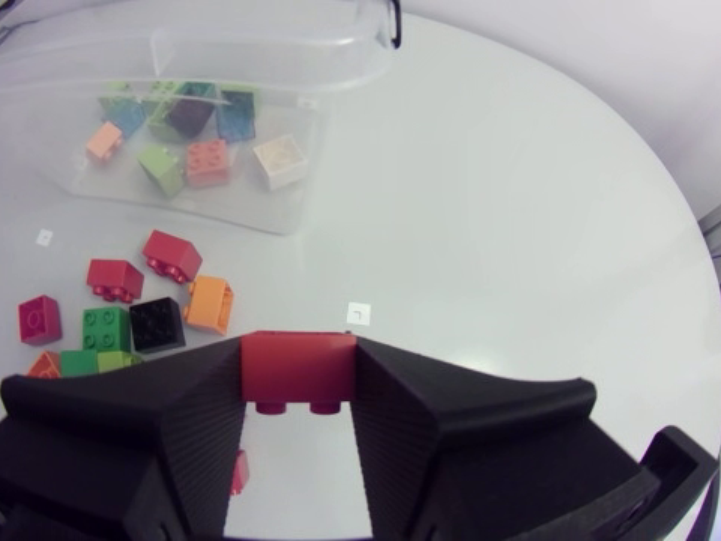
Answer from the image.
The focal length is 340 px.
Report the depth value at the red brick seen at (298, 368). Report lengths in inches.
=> 3.4
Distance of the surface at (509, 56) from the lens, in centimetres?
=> 41.5
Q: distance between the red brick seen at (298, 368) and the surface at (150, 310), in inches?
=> 6.2
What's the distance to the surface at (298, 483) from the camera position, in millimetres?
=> 190
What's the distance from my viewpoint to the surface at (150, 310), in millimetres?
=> 191
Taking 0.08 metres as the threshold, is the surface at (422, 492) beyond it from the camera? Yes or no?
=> no
